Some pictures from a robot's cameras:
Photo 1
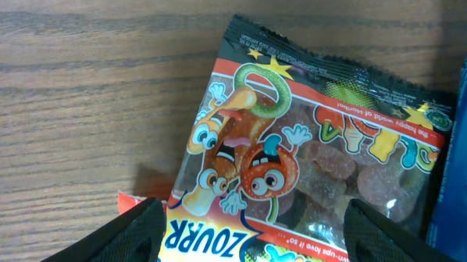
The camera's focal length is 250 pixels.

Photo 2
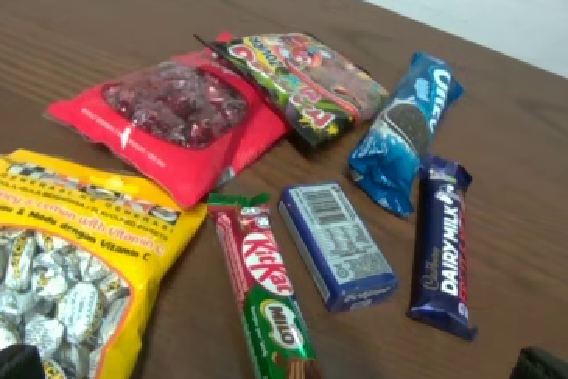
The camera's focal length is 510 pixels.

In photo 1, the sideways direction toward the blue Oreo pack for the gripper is right.
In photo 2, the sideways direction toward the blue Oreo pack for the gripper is right.
